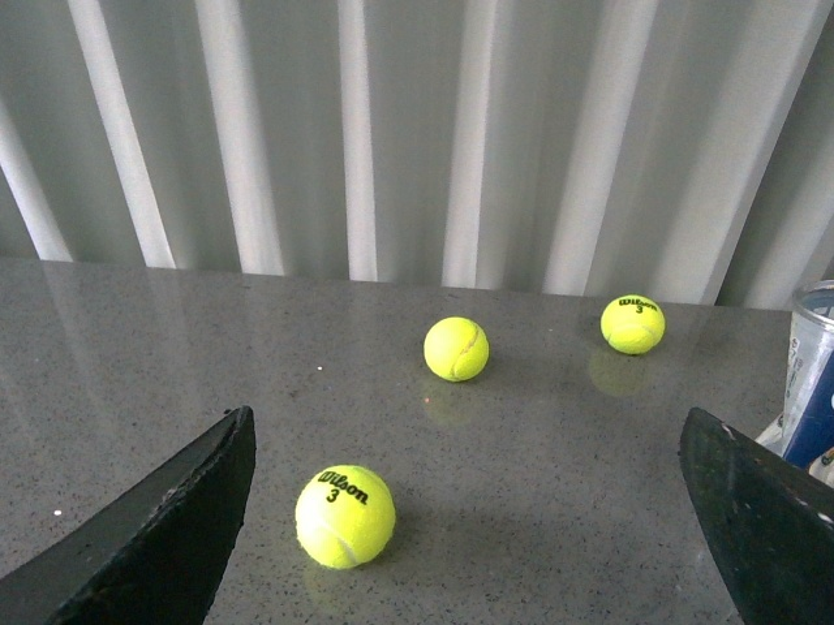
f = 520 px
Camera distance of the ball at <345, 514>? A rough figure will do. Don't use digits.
thirty-three centimetres
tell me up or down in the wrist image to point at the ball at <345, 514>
down
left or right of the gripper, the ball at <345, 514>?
left
